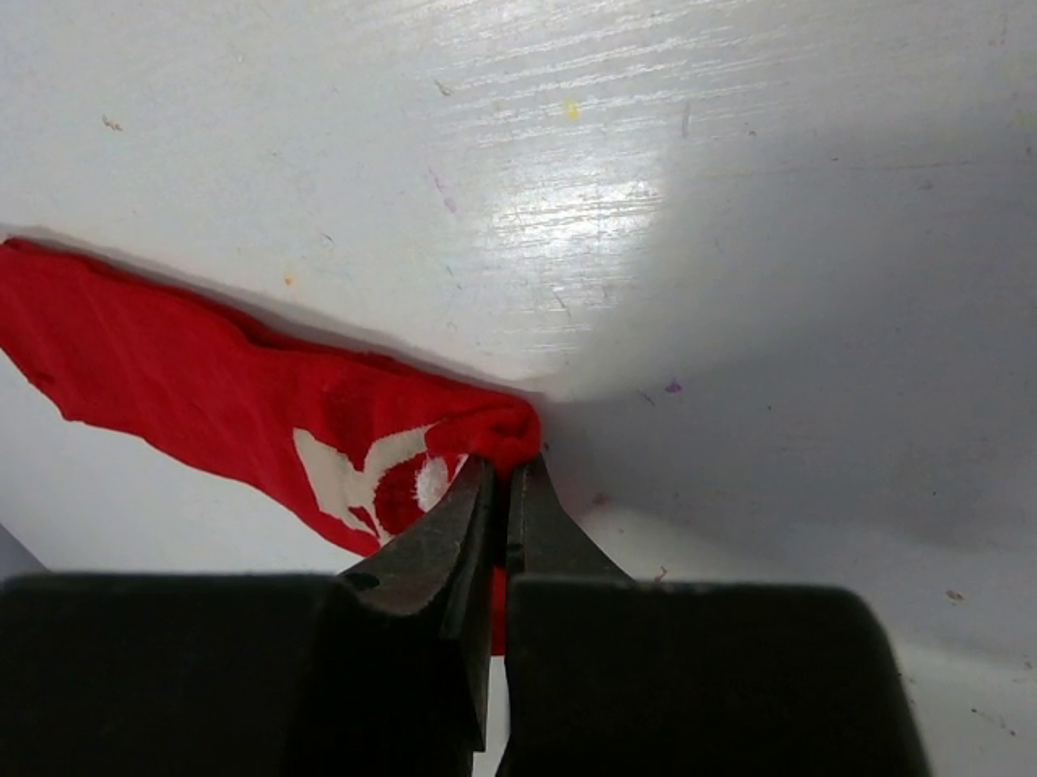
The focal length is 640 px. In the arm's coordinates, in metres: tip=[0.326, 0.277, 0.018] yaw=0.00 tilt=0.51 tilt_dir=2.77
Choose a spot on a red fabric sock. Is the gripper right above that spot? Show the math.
Red fabric sock: at (358, 441)
Where the gripper would land: (522, 446)
Offset right in the picture ≈ -0.041 m
Offset up in the picture ≈ -0.005 m
Picture right, in the arm's axes = (cos(yaw), sin(yaw)) = (cos(0.00), sin(0.00)) = (1.000, 0.000)
Picture up, in the arm's axes = (-sin(yaw), cos(yaw)) = (0.000, 1.000)
Move = offset right * picture right + offset up * picture up = -0.041 * (1.000, 0.000) + (-0.005) * (0.000, 1.000) = (-0.041, -0.005) m
Target = tip + move = (0.326, 0.277) + (-0.041, -0.005) = (0.285, 0.272) m
Length of the move = sqrt((-0.041)^2 + (-0.005)^2) = 0.041 m
Lined up (within 0.02 m)? 0.041 >= 0.02, so no
